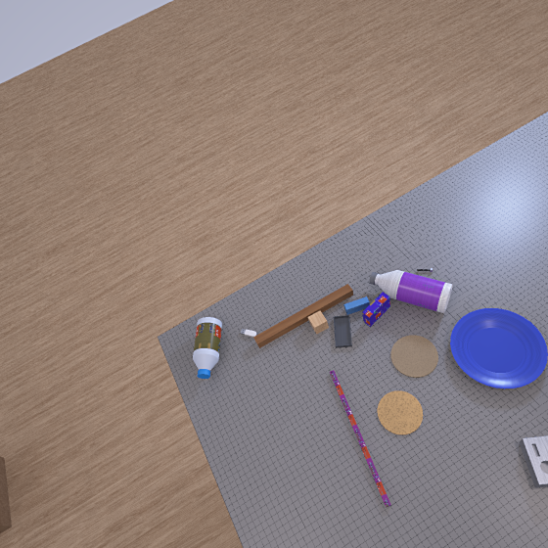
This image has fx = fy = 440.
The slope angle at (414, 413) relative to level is 0 deg.
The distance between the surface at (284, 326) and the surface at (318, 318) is 8.7 cm.
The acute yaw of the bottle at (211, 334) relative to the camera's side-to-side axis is 89 deg.
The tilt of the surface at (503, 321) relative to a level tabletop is 25 deg.
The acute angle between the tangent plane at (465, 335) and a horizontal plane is 24 deg.
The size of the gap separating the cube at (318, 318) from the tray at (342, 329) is 1.3 cm.
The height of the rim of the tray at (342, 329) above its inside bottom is 0.8 cm.
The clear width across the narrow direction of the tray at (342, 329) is 3.5 cm.
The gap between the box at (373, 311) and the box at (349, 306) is 1.5 cm.
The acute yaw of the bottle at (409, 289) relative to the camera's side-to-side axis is 27 deg.
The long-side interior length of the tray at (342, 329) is 7.7 cm.
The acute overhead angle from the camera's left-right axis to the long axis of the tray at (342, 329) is 89 deg.
